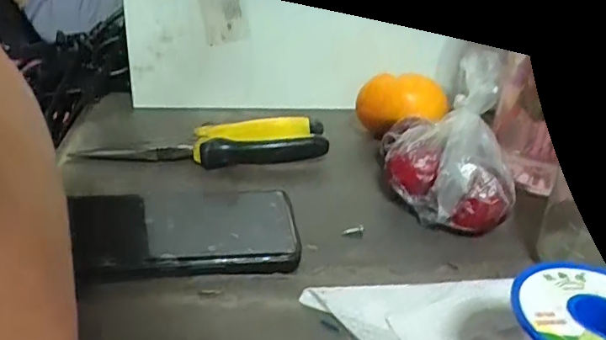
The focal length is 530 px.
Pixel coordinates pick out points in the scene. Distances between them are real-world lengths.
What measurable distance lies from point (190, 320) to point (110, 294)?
4.4 centimetres

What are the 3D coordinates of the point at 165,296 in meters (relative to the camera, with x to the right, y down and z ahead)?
(-0.071, 0.066, 0.276)

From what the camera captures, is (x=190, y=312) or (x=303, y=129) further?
(x=303, y=129)

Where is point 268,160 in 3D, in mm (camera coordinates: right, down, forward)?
(-26, -7, 406)

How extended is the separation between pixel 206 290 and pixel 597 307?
182mm

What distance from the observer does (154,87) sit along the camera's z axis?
52.1cm

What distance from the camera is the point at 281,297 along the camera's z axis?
28.0 cm

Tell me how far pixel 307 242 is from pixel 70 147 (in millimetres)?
201

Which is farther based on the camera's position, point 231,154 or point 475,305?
point 231,154

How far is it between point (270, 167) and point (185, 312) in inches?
6.28

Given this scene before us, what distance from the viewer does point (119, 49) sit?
1.702 feet

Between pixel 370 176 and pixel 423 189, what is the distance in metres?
0.062

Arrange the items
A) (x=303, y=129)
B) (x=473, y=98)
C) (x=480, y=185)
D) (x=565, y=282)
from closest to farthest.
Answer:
1. (x=565, y=282)
2. (x=480, y=185)
3. (x=473, y=98)
4. (x=303, y=129)

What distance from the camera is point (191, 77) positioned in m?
0.532

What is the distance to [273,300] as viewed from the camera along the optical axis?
0.278 meters

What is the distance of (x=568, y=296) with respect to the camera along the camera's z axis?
204mm

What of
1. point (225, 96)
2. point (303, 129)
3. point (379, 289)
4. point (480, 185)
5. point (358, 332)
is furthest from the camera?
point (225, 96)

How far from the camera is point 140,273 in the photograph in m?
0.282

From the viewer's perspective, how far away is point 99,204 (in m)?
0.325

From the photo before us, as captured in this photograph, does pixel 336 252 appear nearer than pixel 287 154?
Yes

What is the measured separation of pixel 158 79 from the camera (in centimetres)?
50.7

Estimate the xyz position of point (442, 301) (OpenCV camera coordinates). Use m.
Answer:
(0.074, 0.070, 0.281)

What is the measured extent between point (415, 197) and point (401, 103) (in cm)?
11.0
